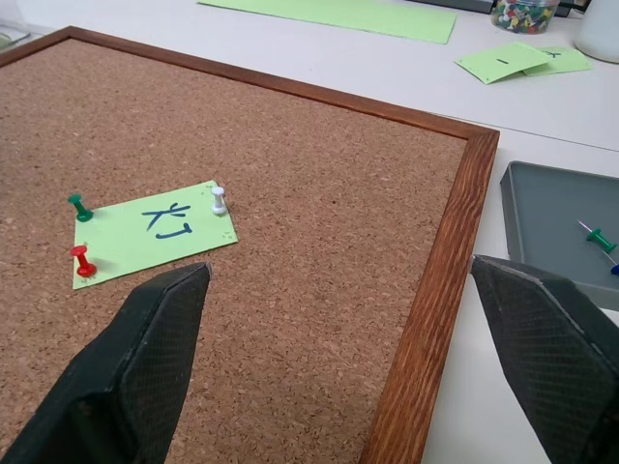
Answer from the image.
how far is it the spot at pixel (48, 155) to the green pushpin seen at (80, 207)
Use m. 0.07 m
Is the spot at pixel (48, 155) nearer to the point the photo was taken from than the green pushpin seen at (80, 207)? no
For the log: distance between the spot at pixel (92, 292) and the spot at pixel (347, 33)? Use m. 0.36 m
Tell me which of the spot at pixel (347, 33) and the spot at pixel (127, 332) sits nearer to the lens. the spot at pixel (127, 332)
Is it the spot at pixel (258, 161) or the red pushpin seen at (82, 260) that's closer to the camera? the red pushpin seen at (82, 260)
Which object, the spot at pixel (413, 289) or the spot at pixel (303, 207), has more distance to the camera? the spot at pixel (303, 207)
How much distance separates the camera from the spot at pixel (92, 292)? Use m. 0.16 m
